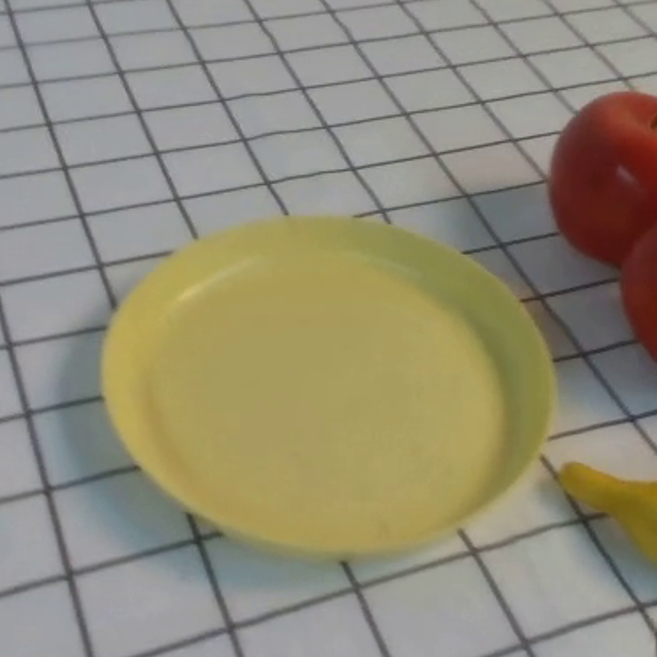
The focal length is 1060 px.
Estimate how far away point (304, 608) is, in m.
0.386
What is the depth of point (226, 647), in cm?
37.5
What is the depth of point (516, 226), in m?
0.541
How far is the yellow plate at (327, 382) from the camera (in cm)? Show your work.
Actual size ≈ 18.5 cm
Edge pixels: (103, 386), (555, 386)
Size in pixels = 555 − 103 = 452 px
Distance from the camera = focal length × actual size / size in pixels = 1060 × 18.5 / 452 = 43.4 cm
